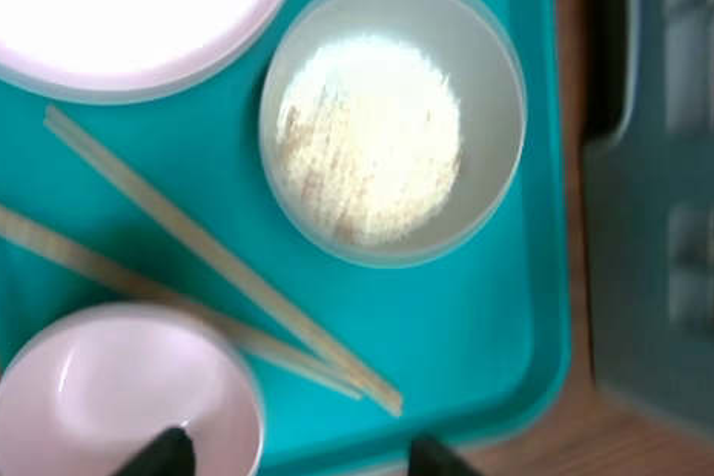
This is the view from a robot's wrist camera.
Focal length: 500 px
The Euclidean distance from the gripper fingertips to the teal serving tray @ column 456, row 323 is 21.6 centimeters.
Aligning the TCP with the bowl @ column 128, row 372 requires a shift to the left.
Counting only the direction the gripper points, the bowl @ column 128, row 372 is ahead of the jaw tips by 13.9 centimeters.
